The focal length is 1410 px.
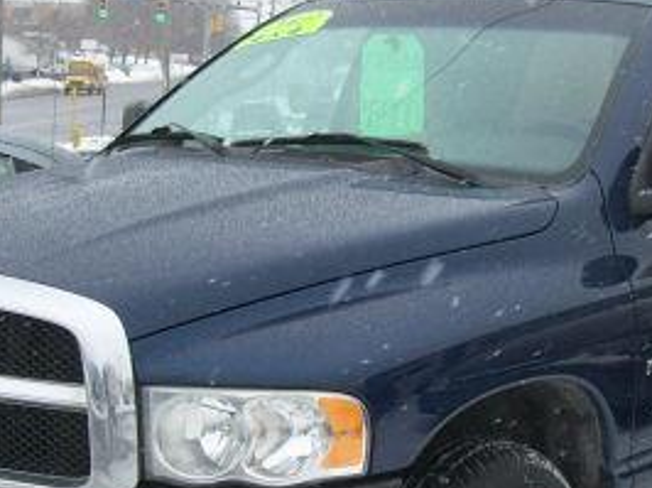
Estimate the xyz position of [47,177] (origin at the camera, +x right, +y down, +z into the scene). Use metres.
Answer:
(-0.75, -0.18, 3.89)

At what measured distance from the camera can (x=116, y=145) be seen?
4454mm

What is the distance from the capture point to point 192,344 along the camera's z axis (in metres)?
2.73

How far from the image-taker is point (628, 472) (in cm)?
351

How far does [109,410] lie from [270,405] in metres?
0.31

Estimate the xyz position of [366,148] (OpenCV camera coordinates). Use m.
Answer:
(0.11, -0.25, 3.79)

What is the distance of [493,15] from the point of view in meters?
4.16

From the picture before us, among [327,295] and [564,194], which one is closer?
[327,295]

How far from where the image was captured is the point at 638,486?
356 cm

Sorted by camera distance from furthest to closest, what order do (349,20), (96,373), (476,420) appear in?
(349,20) → (476,420) → (96,373)

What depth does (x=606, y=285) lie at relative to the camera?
3.41 meters

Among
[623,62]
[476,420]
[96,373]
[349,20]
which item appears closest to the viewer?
[96,373]

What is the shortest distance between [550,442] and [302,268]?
91 centimetres

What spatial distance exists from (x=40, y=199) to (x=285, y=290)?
90cm

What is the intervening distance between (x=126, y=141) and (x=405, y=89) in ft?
3.13

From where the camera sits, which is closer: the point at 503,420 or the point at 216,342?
the point at 216,342

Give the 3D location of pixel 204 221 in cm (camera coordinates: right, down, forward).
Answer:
(-27, -5, 316)

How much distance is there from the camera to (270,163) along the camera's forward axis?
3.80 m

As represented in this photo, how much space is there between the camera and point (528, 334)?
3.15 m

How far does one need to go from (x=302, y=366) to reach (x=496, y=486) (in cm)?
59

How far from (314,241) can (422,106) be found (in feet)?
3.39

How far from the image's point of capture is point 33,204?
343cm
